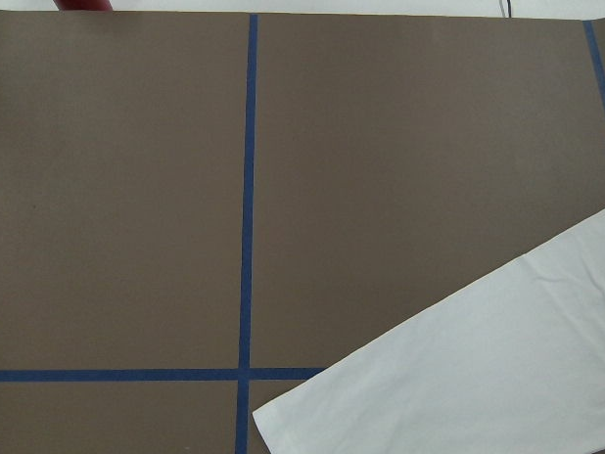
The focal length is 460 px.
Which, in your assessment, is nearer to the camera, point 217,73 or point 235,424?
point 235,424

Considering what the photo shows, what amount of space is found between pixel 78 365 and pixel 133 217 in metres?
0.14

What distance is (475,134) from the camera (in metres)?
0.49

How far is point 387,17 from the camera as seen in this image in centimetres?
53.5

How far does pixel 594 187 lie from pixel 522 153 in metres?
0.08

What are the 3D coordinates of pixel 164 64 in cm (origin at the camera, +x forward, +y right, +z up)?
(50.0, -15.1, 17.9)

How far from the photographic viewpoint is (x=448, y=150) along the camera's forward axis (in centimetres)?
48.3

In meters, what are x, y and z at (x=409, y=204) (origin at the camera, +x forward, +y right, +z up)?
(0.462, 0.108, 0.022)

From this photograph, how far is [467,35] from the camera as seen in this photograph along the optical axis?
531 millimetres

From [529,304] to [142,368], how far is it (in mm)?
363

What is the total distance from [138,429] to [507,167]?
1.431ft

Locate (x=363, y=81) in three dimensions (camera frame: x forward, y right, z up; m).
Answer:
(0.505, 0.068, 0.161)

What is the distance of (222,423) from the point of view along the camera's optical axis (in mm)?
391

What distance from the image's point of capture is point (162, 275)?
0.43 meters

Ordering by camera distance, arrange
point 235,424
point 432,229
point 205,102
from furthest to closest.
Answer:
1. point 205,102
2. point 432,229
3. point 235,424

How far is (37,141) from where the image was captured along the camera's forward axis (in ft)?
1.52

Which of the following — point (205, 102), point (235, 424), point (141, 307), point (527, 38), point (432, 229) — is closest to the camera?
point (235, 424)

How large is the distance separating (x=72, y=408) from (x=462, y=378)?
1.125 feet

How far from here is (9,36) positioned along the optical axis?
19.75 inches

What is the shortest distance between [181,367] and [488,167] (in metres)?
0.36

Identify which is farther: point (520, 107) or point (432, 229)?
point (520, 107)

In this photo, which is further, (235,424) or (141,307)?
(141,307)

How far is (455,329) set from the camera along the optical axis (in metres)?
0.42
